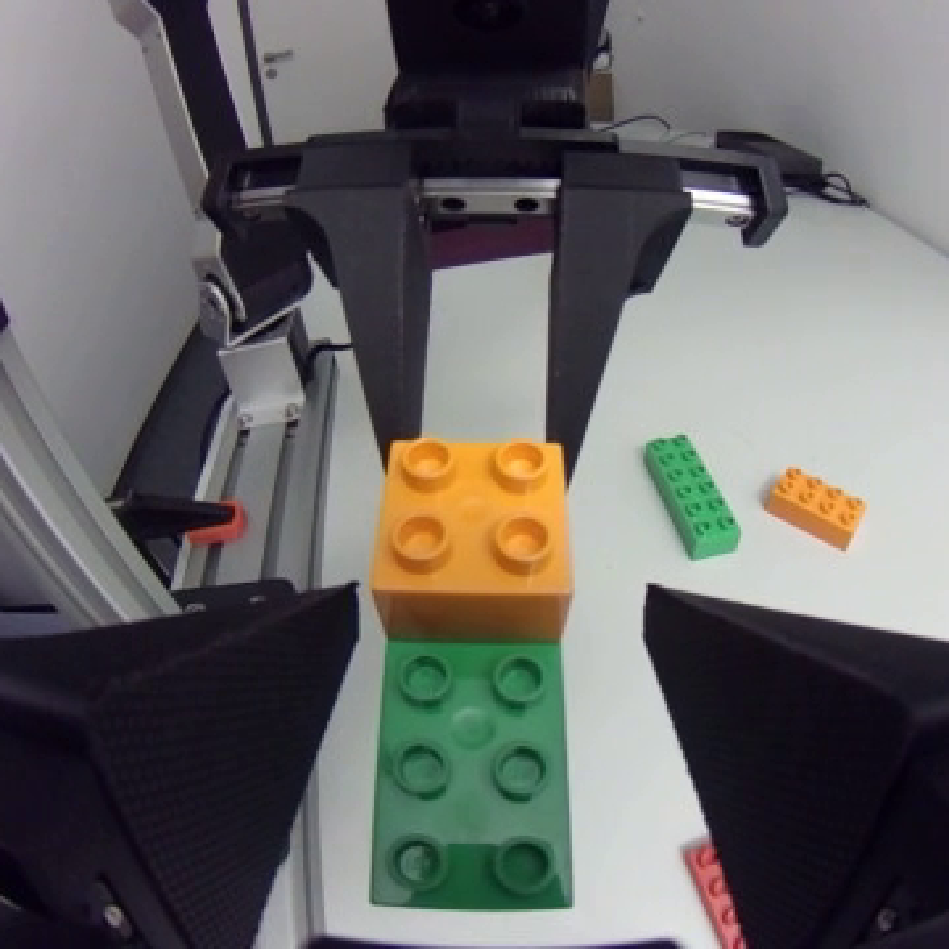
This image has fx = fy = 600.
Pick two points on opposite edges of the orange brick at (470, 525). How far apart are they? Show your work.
True size ≈ 3.8 cm
Endpoints: (470, 444), (470, 639)
Size in pixels = 639 − 444 = 195 px
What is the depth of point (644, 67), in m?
1.66
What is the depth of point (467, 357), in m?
0.55
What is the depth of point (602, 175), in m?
0.13
